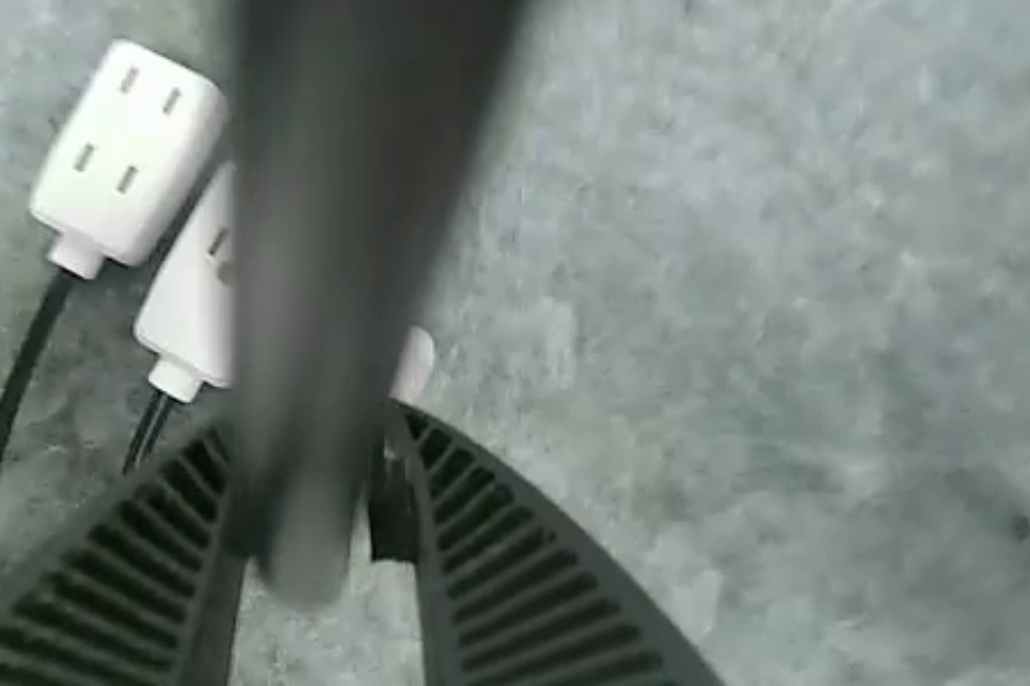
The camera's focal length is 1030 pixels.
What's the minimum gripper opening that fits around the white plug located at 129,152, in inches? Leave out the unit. 1.3
